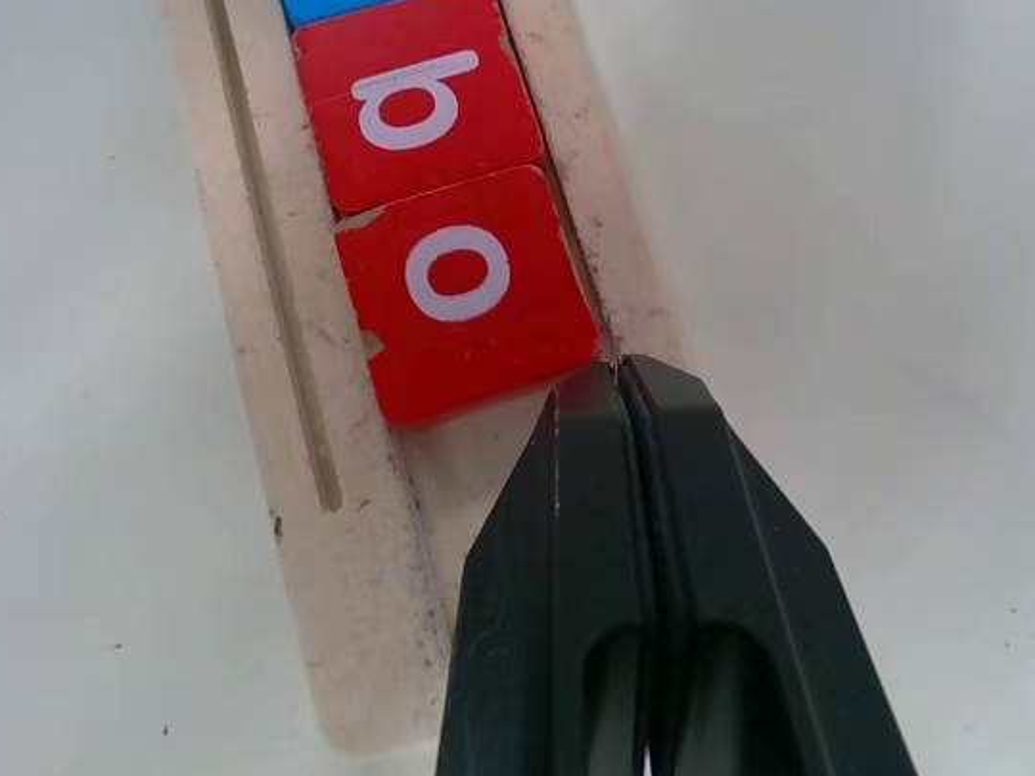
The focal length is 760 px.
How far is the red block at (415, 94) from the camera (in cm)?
11.2
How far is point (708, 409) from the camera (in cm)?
8.0
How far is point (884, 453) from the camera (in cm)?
10.8
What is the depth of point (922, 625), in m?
0.103
